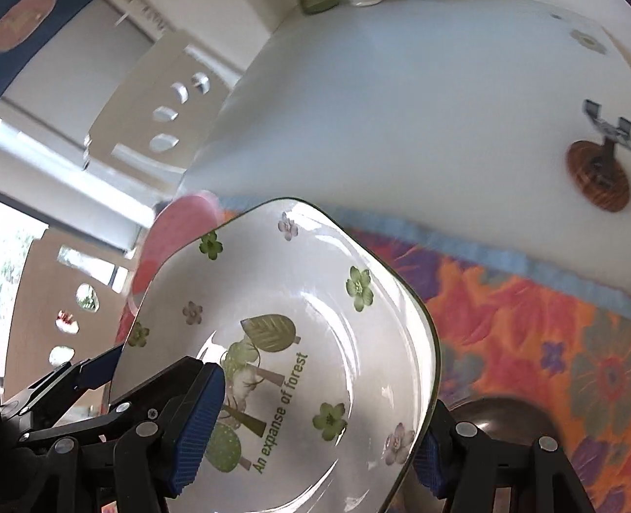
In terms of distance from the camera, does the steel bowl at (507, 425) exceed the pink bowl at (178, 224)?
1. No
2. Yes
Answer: 1
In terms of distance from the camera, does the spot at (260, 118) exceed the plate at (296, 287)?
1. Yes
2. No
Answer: 1
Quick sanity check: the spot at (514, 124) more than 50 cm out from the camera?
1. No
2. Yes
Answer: 1
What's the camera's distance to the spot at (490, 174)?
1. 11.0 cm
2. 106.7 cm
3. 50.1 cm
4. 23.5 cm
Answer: 4
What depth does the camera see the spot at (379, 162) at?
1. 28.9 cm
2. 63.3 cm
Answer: 1
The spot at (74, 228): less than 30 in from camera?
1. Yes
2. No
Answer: 2
